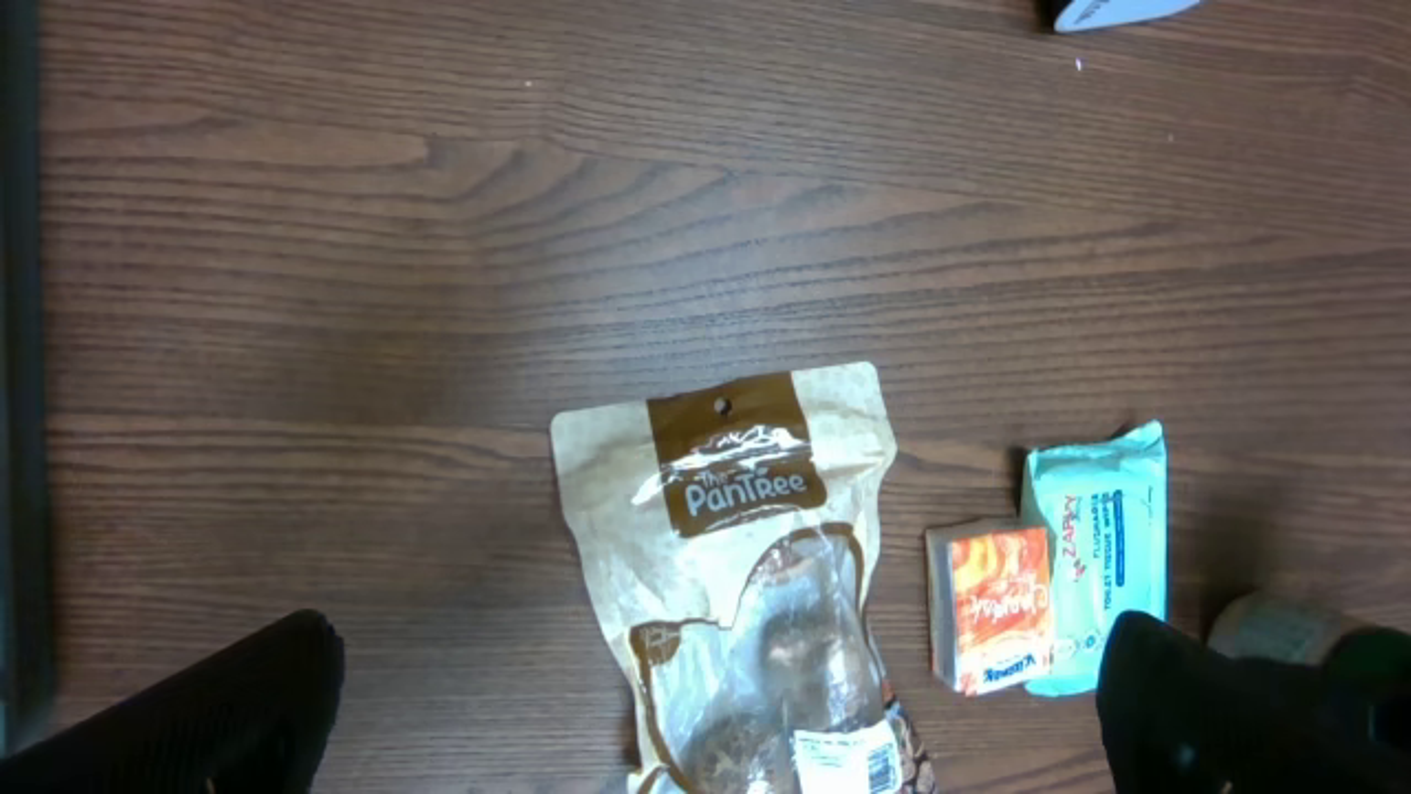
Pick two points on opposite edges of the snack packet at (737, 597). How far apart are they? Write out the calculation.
Actual size ≈ 12.6 cm
Edge pixels: (598, 615), (869, 581)
Apparent size = √((869 − 598)² + (615 − 581)²) = 273 px
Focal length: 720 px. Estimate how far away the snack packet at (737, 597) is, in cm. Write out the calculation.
Distance from the camera = focal length × actual size / apparent size = 720 × 12.6 / 273 = 33.2 cm
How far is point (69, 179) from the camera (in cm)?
27.6
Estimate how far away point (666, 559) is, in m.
0.30
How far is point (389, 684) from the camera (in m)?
0.31
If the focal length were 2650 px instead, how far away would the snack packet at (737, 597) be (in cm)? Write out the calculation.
Distance from the camera = focal length × actual size / apparent size = 2650 × 12.6 / 273 = 122.3 cm
